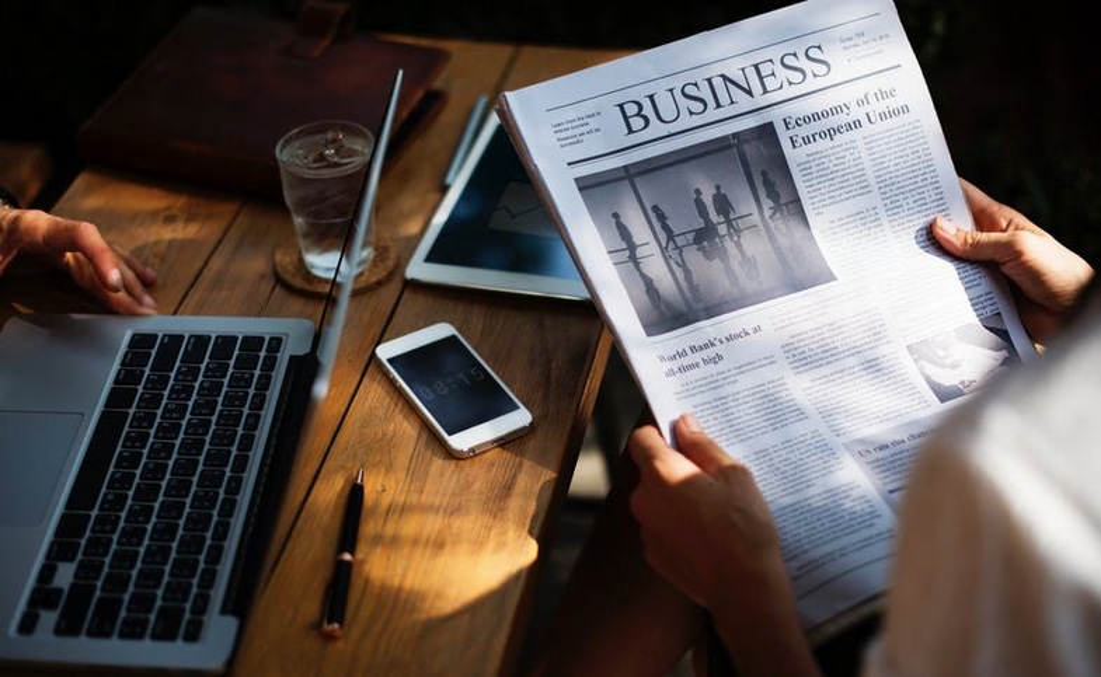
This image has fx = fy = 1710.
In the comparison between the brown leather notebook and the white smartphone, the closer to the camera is the white smartphone.
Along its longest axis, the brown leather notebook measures 0.33 m.
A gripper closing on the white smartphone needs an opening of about 0.06 m.
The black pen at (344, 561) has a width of 0.01 m.
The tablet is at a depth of 1.40 m.
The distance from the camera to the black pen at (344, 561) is 1.16 m.
